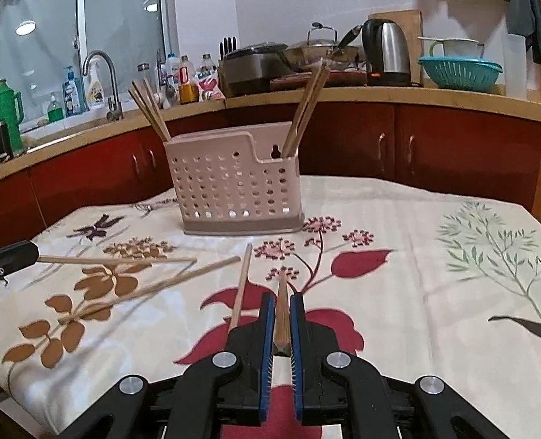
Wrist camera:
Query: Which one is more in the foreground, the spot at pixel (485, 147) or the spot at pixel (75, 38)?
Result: the spot at pixel (485, 147)
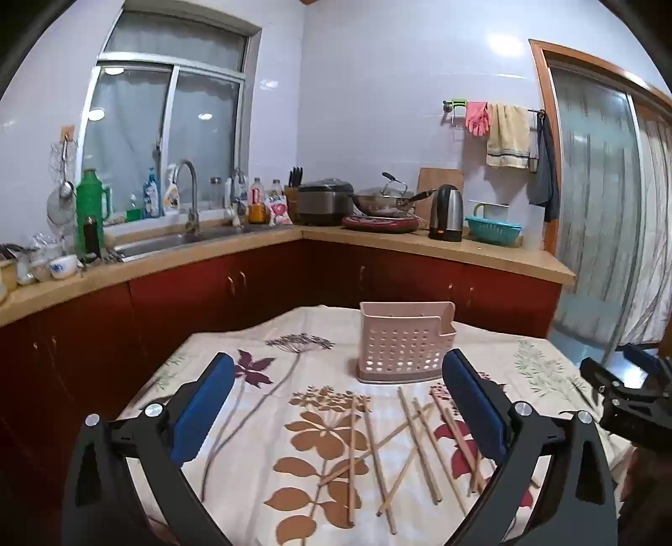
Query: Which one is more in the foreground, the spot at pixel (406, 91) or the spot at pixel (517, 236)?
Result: the spot at pixel (517, 236)
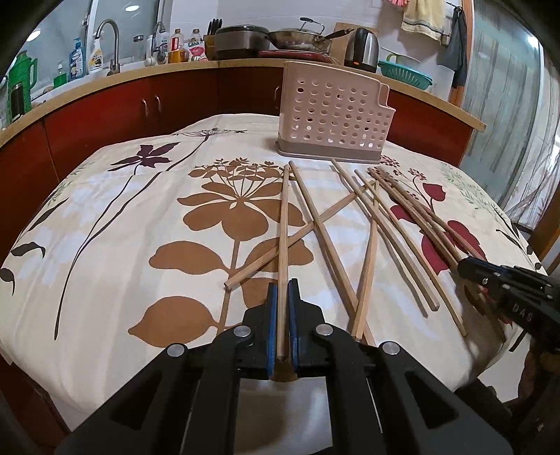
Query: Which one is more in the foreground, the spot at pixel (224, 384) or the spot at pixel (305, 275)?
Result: the spot at pixel (224, 384)
